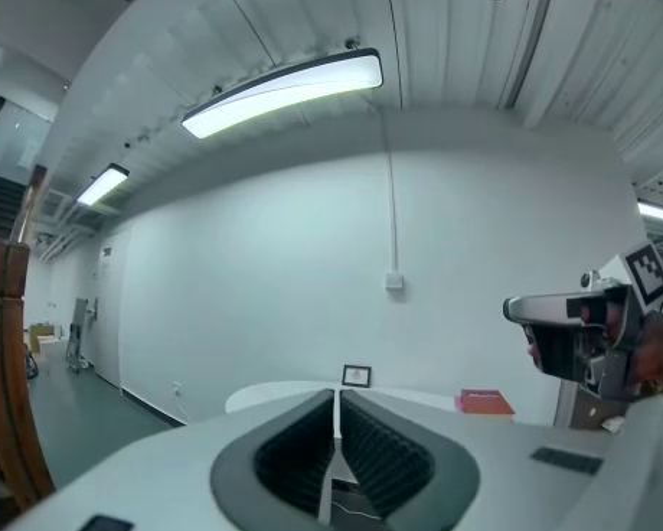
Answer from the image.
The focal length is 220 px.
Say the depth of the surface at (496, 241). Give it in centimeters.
105.6cm
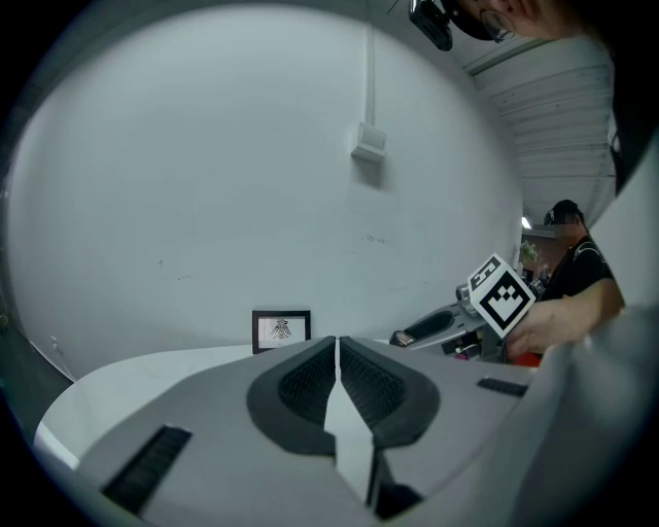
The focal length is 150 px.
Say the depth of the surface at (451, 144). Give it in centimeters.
48.8cm
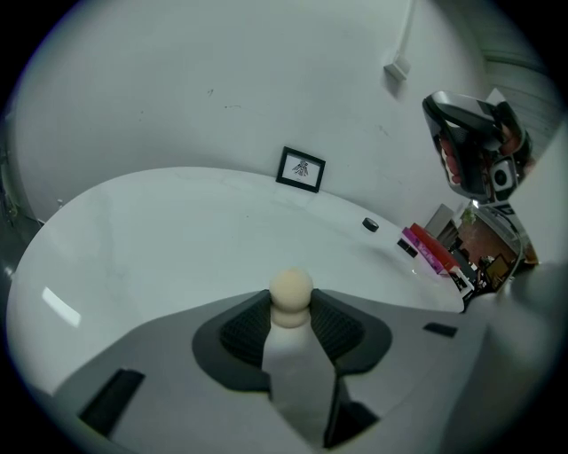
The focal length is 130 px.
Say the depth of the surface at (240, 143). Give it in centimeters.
36.0cm
